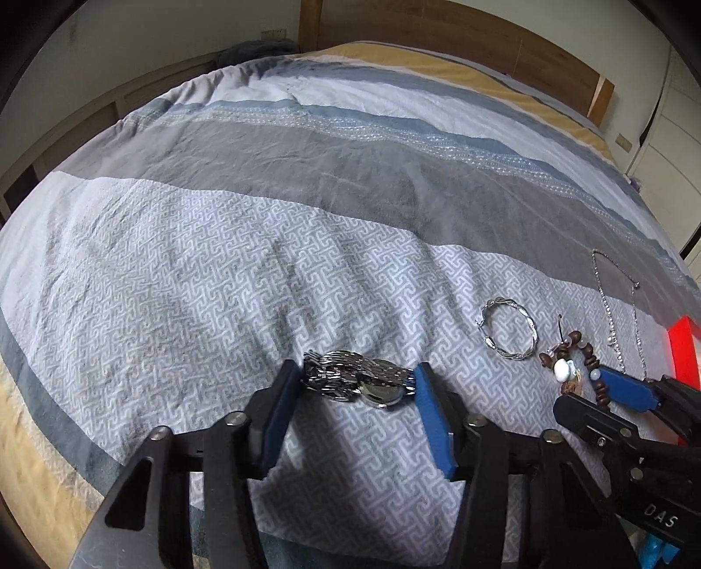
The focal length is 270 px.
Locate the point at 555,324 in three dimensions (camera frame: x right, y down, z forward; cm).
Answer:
(12.4, 1.6, 13.6)

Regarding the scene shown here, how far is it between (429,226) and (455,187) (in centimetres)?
7.2

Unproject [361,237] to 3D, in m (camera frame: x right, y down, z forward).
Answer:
(0.003, -0.037, 0.160)

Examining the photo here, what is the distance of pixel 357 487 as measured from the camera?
0.08 m

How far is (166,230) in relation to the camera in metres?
0.14

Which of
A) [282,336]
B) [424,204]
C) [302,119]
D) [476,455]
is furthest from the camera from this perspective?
[302,119]

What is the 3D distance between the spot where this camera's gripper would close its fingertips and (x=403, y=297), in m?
0.04

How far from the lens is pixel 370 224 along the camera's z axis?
0.17 metres

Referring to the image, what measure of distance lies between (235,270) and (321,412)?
0.09 m

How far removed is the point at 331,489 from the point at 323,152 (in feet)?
0.83

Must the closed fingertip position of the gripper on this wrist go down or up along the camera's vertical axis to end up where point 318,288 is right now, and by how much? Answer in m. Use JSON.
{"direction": "up", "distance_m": 0.040}

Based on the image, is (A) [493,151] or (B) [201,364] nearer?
(B) [201,364]

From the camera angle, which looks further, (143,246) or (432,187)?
(432,187)

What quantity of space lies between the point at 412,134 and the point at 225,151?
21.6 centimetres

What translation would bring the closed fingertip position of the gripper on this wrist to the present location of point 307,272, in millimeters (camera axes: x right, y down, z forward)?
(-26, -48, 8)

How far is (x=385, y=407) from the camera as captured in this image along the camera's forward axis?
0.10 meters

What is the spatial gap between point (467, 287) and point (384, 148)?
18.0cm

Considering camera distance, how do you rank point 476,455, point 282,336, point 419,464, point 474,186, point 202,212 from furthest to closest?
point 474,186, point 202,212, point 282,336, point 419,464, point 476,455

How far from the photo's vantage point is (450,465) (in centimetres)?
6.2

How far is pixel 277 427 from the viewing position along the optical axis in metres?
0.08

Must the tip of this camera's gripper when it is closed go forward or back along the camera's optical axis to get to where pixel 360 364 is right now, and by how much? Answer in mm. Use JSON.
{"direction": "back", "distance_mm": 20}

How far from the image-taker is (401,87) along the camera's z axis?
0.49 metres

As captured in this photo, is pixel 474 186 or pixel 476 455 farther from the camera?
pixel 474 186

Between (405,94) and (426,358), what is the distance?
0.55 metres

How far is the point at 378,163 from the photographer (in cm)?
22.3

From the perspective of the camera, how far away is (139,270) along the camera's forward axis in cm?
12.2

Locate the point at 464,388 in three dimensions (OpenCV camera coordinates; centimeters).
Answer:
(4.9, 4.1, 11.1)
